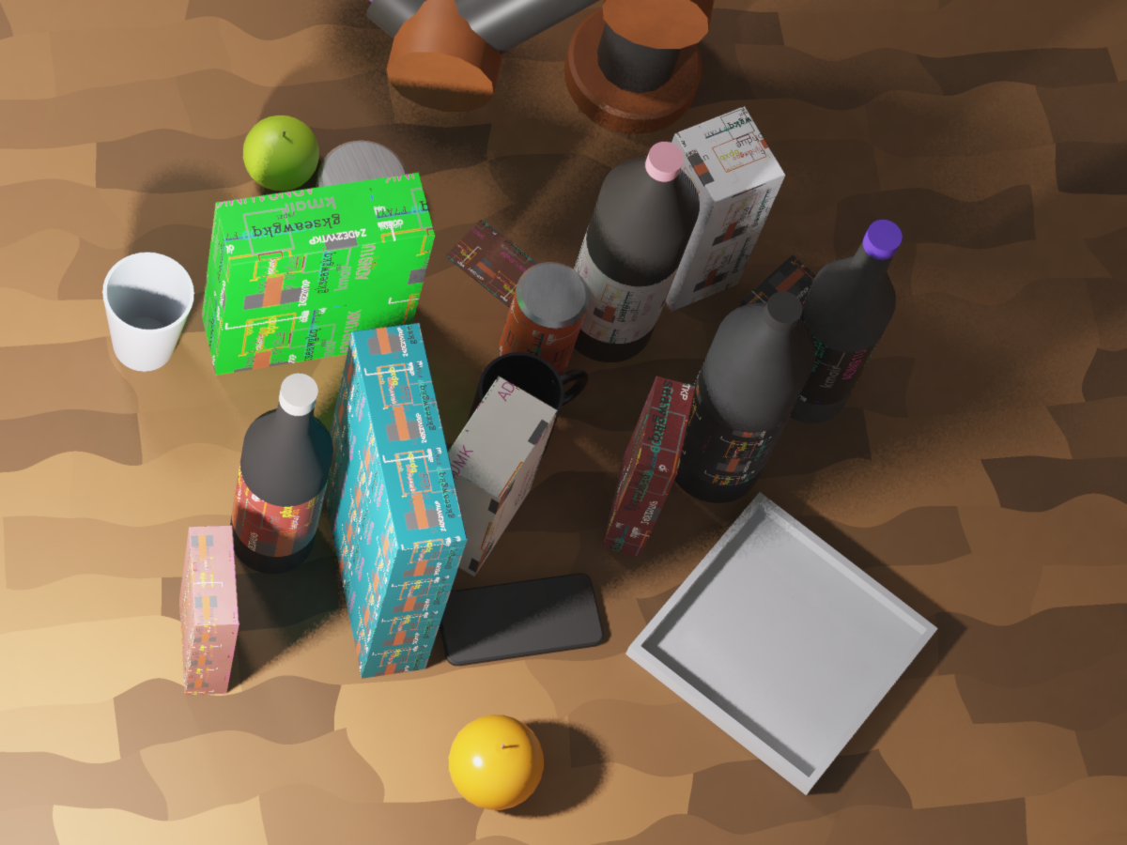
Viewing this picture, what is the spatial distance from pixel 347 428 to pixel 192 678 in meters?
0.256

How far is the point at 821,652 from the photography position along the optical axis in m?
3.059

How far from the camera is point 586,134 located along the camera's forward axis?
128.02 inches

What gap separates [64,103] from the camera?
3.181 m

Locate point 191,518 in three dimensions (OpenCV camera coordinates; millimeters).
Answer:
(-330, 85, 3025)

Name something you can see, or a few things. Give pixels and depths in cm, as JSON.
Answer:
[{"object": "box", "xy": [393, 500], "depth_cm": 273.8}]

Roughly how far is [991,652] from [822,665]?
0.160 metres

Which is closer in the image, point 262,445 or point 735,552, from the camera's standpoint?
point 262,445

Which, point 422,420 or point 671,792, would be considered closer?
point 422,420

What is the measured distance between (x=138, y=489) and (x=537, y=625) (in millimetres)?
374

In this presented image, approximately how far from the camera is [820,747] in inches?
118.93

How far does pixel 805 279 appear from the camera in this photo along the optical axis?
3.127 m

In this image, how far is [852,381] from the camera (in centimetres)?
309.4

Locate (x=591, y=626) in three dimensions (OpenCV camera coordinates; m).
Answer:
(0.025, 0.181, 3.031)

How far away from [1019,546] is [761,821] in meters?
0.373

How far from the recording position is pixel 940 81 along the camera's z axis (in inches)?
131.41

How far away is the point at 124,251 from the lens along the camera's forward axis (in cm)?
312.6
